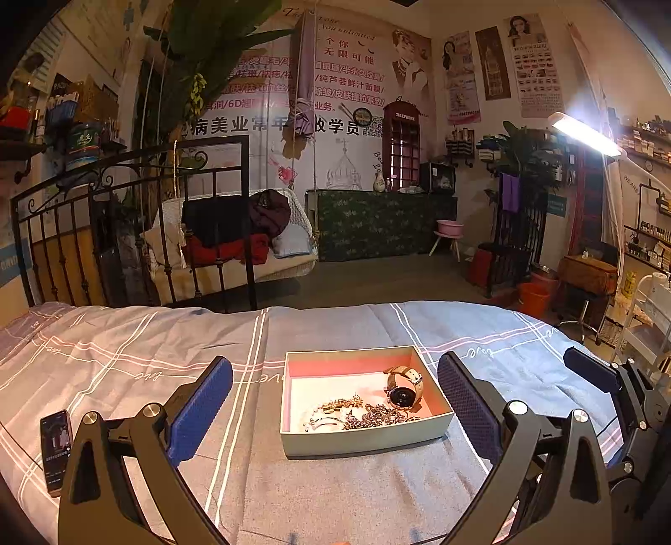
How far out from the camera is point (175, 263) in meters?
1.31

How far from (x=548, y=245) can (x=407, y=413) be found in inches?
108.40

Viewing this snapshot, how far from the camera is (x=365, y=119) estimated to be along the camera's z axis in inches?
105.60

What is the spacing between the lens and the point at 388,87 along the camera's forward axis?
2.62 metres

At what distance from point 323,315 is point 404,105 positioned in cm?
338.1

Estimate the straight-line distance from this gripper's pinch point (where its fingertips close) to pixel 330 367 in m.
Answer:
0.27

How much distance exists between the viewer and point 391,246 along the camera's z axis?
2851 mm

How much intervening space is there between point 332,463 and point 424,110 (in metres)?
3.94

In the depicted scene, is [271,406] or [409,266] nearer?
[271,406]

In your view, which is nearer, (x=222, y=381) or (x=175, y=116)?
(x=222, y=381)

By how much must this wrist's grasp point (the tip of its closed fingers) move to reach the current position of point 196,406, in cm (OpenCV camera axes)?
(-5.0, 1.0, -5.4)

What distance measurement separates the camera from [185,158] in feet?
6.24

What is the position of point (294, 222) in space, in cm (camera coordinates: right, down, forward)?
(-31.6, -46.6, 195.3)

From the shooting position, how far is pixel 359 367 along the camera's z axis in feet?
1.27

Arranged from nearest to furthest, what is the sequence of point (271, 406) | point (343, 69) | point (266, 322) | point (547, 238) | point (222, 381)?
1. point (222, 381)
2. point (271, 406)
3. point (266, 322)
4. point (547, 238)
5. point (343, 69)

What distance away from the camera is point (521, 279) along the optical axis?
6.654 ft

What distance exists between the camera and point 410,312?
0.58 meters

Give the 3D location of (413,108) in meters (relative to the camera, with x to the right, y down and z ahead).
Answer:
(1.062, -2.354, 2.791)

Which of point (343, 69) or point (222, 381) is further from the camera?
point (343, 69)

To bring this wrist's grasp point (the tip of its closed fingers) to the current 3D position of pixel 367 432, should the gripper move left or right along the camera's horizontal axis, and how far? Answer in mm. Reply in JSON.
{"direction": "right", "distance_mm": 35}

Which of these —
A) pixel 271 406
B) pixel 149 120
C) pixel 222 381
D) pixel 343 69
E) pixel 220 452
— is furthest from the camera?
pixel 343 69

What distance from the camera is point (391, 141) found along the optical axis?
285.2 cm

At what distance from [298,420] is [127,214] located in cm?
243.3

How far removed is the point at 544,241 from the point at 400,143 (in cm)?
211.9

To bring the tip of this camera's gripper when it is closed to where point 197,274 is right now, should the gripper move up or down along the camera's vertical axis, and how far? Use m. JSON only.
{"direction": "up", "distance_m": 0.083}

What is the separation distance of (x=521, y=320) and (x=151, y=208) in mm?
2499

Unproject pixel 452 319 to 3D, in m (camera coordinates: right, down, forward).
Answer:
(0.266, 0.083, 0.537)
